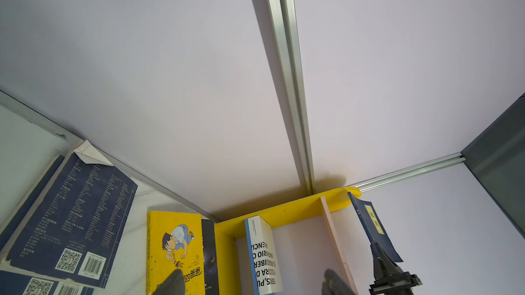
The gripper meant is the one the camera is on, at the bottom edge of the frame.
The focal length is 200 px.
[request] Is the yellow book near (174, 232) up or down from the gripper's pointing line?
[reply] Down
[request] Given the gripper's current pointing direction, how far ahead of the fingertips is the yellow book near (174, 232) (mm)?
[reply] 304 millimeters
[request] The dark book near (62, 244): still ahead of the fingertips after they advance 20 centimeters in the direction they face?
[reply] No
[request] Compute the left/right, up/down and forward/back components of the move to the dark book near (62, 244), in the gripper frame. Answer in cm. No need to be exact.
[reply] Left: 26 centimeters; down: 11 centimeters; forward: 13 centimeters
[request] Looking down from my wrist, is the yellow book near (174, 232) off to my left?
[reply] Yes
